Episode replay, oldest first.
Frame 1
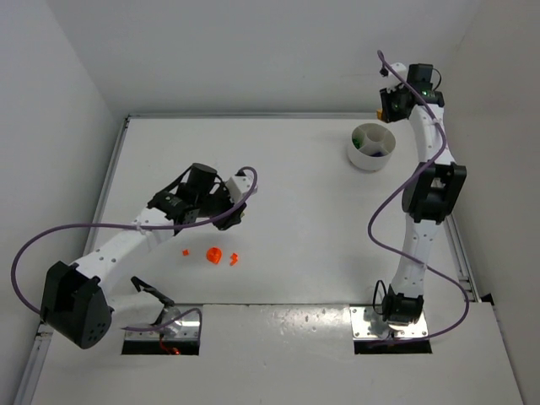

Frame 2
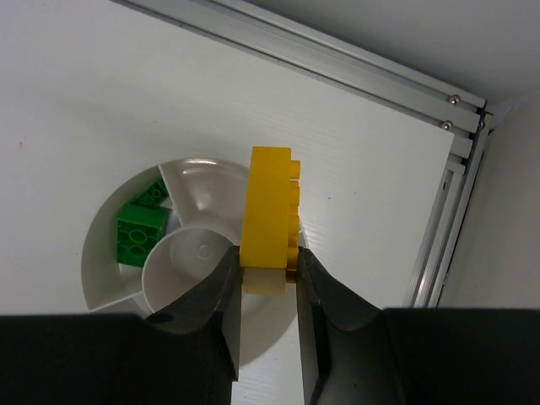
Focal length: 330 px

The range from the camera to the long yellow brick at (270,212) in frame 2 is 14.0 cm.
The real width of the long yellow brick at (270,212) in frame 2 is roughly 2.4 cm.
